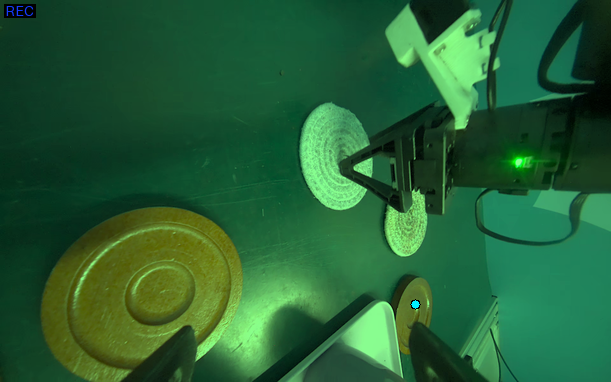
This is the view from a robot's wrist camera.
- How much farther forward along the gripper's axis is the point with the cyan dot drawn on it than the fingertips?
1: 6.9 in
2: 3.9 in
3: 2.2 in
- 1
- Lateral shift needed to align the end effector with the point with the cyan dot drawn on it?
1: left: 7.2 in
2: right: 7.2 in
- 2
